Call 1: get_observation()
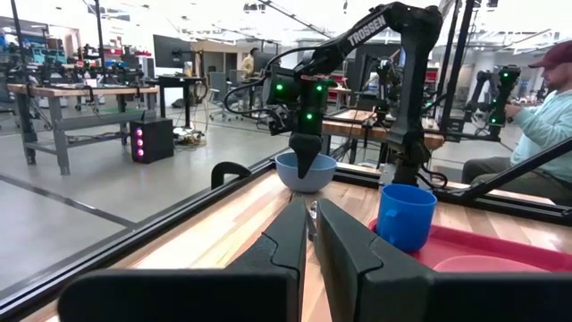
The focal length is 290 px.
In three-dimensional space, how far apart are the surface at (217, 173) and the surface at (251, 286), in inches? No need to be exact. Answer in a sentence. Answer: A string stretched from the surface at (217, 173) to the surface at (251, 286) would measure 28 inches.
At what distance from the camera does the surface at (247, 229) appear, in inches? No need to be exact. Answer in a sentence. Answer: From the viewpoint of this photo, the surface at (247, 229) is 20 inches away.
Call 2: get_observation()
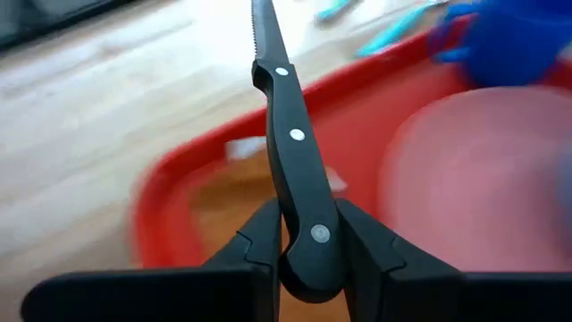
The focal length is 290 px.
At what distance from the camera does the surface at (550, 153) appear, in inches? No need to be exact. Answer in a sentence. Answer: The depth of the surface at (550, 153) is 10 inches.
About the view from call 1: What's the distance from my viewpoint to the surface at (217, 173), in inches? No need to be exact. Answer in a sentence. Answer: The surface at (217, 173) has a depth from the camera of 29 inches.
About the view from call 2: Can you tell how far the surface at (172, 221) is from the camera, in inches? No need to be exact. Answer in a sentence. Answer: From the look of it, the surface at (172, 221) is 11 inches from the camera.
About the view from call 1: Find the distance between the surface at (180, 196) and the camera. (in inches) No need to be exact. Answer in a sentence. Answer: The camera is separated from the surface at (180, 196) by 107 inches.
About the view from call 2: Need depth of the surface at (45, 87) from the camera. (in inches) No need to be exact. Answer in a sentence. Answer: The depth of the surface at (45, 87) is 15 inches.
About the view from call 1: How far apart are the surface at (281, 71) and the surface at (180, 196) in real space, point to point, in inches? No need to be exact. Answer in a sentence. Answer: The segment joining the surface at (281, 71) and the surface at (180, 196) has a length of 95 inches.
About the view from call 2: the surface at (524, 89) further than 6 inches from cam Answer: yes
